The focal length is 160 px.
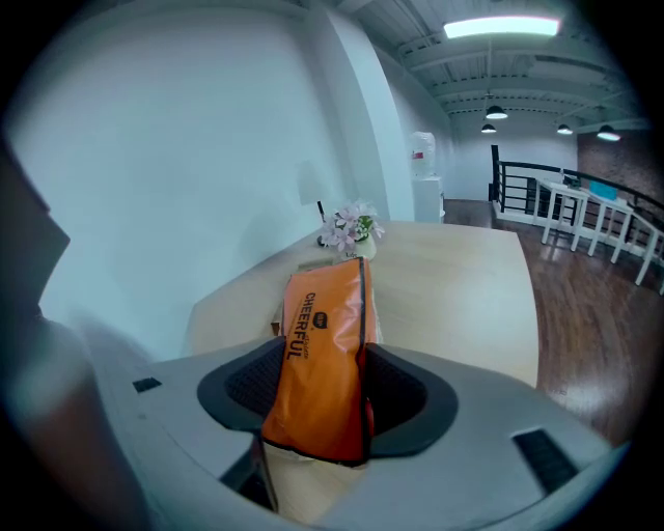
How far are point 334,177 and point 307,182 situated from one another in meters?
0.51

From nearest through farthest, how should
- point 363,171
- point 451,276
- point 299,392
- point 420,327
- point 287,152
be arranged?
point 299,392
point 420,327
point 451,276
point 287,152
point 363,171

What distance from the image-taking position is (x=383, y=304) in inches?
13.73

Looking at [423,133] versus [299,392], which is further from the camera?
[423,133]

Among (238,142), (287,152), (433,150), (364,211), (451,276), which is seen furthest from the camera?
(433,150)

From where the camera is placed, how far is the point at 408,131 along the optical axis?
1.89 metres

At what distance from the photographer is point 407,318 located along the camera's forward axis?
295 mm

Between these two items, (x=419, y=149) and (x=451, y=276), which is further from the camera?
(x=419, y=149)

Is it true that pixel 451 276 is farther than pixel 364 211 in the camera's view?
No

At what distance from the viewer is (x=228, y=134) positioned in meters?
0.55

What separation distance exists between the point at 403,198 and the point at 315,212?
807mm

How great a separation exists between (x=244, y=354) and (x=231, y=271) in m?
0.79

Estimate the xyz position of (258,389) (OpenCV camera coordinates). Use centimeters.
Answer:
(-3.7, 6.4, 6.4)

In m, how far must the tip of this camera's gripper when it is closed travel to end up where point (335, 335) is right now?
0.02

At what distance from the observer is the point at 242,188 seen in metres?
0.67

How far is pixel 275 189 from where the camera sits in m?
0.78

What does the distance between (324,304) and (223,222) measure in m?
0.77

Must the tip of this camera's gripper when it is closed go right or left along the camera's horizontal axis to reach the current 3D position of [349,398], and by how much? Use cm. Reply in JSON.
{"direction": "right", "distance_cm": 1.8}

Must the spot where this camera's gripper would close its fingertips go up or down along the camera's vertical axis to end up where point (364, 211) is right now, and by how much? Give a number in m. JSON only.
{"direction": "up", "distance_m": 0.212}

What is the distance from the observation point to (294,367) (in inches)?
3.26

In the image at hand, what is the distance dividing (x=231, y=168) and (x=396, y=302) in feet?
2.88

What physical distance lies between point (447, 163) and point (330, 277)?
499.1cm

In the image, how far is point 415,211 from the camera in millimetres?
1532

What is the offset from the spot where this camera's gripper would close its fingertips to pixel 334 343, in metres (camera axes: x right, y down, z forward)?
(0.010, -0.006, -0.019)

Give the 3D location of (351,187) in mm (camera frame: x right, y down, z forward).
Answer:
(163, -603, 1138)

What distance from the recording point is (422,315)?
288mm

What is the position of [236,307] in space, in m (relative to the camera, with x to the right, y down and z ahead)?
(-0.337, 0.153, 0.503)
